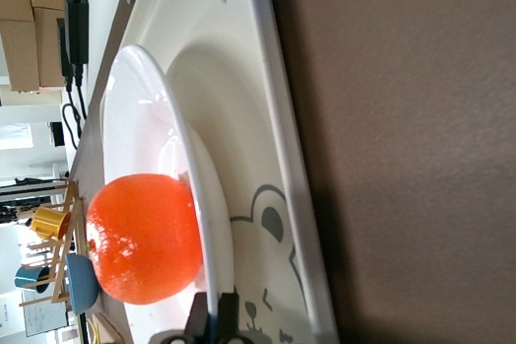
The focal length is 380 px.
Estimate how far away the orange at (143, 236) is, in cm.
20.9
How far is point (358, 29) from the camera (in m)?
0.112
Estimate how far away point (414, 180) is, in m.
0.101
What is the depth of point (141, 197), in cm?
20.3
